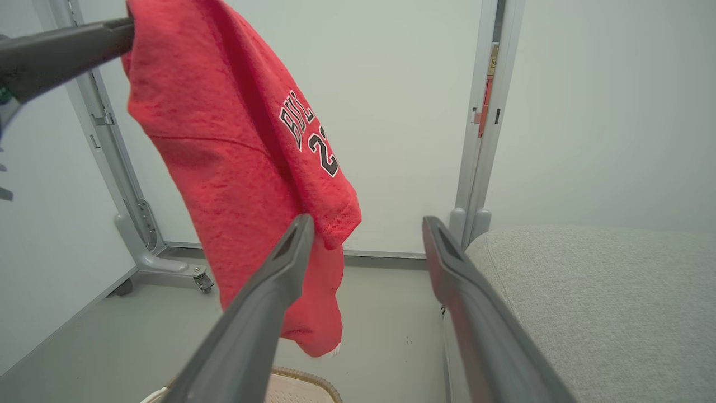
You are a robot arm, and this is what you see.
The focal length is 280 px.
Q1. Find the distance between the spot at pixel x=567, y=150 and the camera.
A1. Roughly 65.9 centimetres from the viewpoint.

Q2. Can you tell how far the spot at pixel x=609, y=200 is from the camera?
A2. It's 69.5 centimetres away.

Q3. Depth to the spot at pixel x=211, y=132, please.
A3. Close to 14.6 centimetres.

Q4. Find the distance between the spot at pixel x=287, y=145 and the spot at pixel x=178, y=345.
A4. I'd say 75.0 centimetres.

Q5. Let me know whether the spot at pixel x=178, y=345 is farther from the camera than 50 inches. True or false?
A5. false

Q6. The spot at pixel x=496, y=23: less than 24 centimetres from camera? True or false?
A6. false

